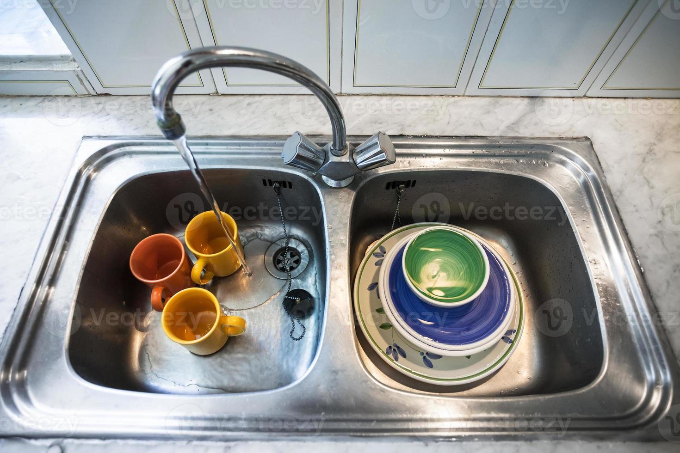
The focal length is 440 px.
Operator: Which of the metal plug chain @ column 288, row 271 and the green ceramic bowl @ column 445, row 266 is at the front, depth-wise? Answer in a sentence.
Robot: The nearer to the camera, of the metal plug chain @ column 288, row 271 and the green ceramic bowl @ column 445, row 266, is the green ceramic bowl.
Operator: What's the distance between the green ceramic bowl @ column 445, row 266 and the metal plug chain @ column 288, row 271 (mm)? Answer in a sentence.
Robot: The Euclidean distance from the green ceramic bowl @ column 445, row 266 to the metal plug chain @ column 288, row 271 measures 287 mm.
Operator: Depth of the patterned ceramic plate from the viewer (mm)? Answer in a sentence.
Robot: The camera sees the patterned ceramic plate at a depth of 639 mm.
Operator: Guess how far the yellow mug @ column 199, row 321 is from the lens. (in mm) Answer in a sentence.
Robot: The z-distance from the camera to the yellow mug @ column 199, row 321 is 673 mm.
